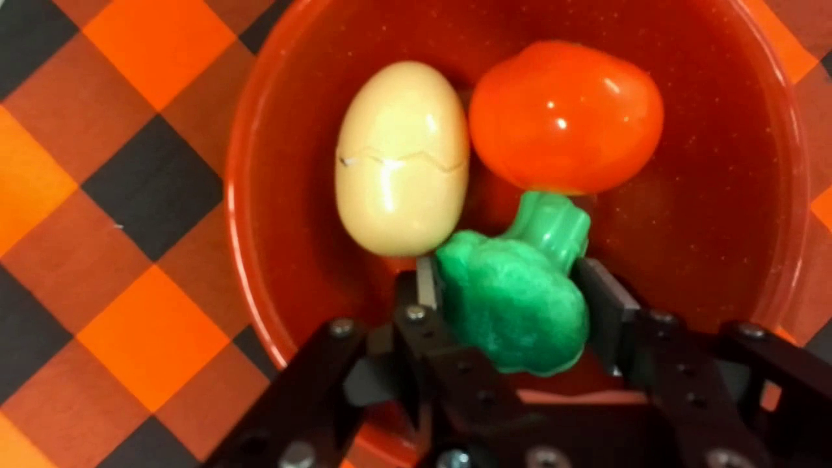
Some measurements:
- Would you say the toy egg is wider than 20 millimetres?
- Yes.
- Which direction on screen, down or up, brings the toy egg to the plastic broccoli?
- Down.
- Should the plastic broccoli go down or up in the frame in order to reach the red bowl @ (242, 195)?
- Up.
